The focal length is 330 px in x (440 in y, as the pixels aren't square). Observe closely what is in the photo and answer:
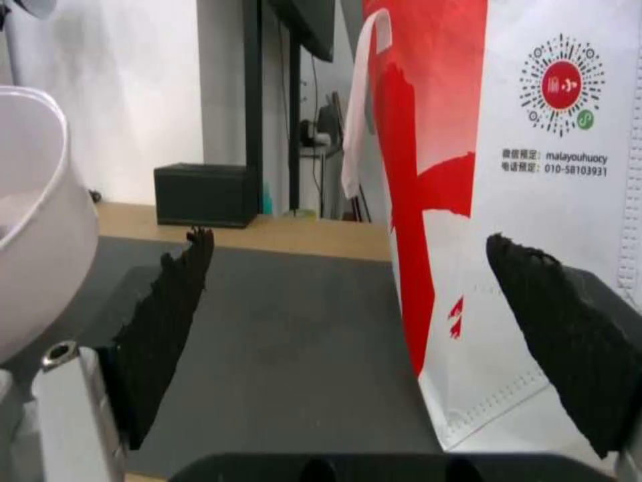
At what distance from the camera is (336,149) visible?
2499mm

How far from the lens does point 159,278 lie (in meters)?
0.09

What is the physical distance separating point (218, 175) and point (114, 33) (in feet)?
1.43

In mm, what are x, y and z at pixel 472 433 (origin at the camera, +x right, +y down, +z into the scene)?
(112, 108, 242)

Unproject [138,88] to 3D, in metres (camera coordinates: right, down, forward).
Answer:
(-0.483, -0.297, 0.845)

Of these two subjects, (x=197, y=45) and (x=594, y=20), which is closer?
(x=594, y=20)

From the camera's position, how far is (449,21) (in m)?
0.21

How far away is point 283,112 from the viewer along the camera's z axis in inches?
58.95

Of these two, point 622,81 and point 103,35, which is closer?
point 622,81

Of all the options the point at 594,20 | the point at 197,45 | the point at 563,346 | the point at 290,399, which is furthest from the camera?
the point at 197,45

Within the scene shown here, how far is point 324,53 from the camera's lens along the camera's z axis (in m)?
1.36

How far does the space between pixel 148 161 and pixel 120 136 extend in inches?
3.61

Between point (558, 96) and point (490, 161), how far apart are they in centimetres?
4.7

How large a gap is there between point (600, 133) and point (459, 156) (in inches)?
3.16

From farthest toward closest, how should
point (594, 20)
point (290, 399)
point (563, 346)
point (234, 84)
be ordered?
point (234, 84), point (290, 399), point (594, 20), point (563, 346)

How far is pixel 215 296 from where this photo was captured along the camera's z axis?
459 millimetres

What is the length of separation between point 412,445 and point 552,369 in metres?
0.19

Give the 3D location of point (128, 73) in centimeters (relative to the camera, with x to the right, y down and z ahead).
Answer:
(-50.5, -32.5, 84.1)

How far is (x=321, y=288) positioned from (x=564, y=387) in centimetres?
40.9

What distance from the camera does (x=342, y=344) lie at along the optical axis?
1.230ft

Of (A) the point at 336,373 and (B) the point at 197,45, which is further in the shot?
(B) the point at 197,45

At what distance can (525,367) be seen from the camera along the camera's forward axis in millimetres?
227

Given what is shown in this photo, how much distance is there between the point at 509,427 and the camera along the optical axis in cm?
23.6
